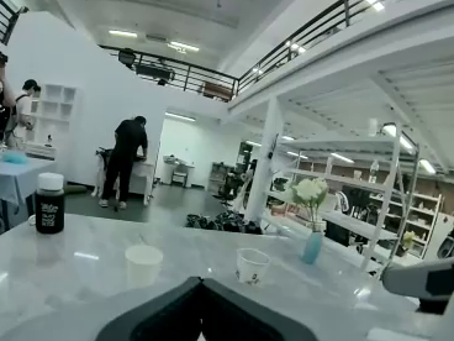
| required jaw opening for the printed white cup @ 253,266 | 6.7 centimeters |
| estimated 3D distance, the plain cream cup @ 142,265 to the white lid @ 51,182 | 34.7 centimeters |
| which farther the plain cream cup @ 142,265 or the white lid @ 51,182 | The white lid |
